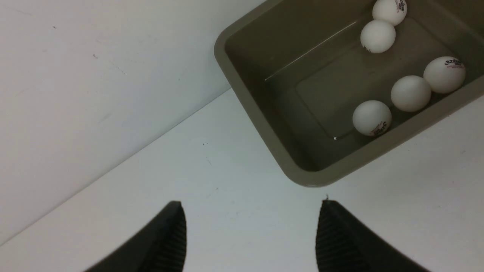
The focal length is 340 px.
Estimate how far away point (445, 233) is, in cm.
33.4
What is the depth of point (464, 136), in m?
0.366
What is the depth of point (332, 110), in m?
0.416
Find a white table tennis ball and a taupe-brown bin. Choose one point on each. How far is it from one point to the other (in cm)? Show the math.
White table tennis ball: at (372, 114), depth ≈ 36.8 cm
Taupe-brown bin: at (303, 73), depth ≈ 44.9 cm
Difference across the image ≈ 8.5 cm
Depth difference = 44.9 - 36.8 = 8.1 cm
Straight-line distance = √(difference across the image² + depth difference²) = √(8.5² + 8.1²) = 11.7 cm
